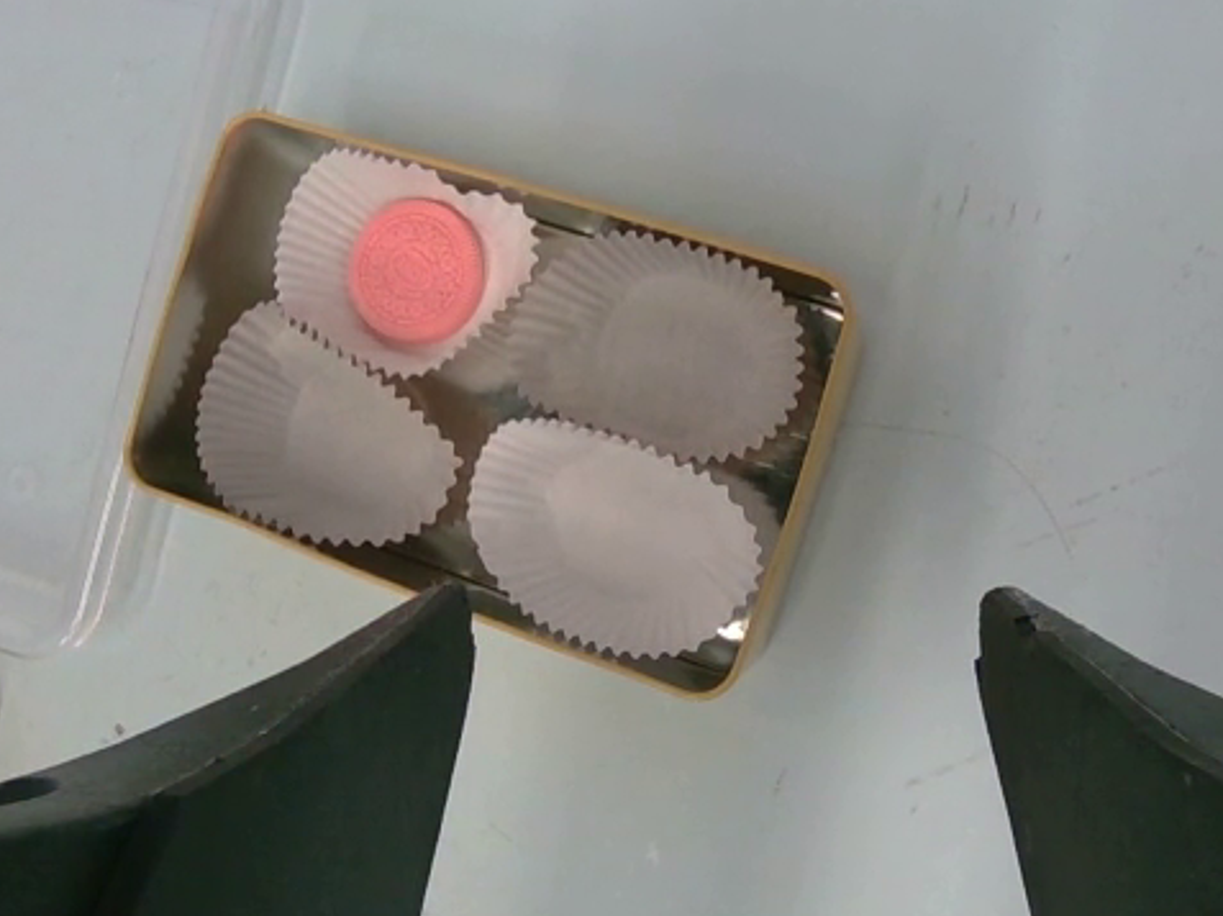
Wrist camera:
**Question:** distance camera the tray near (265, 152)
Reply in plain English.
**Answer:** 29.3 cm or so.

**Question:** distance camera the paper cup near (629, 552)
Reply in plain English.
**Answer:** 28.5 cm or so.

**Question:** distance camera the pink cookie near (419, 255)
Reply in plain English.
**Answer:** 30.2 cm or so.

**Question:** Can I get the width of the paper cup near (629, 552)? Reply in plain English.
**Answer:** I'd put it at 5.7 cm.

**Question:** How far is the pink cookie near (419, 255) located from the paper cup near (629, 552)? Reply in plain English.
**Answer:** About 11.1 cm, straight-line.

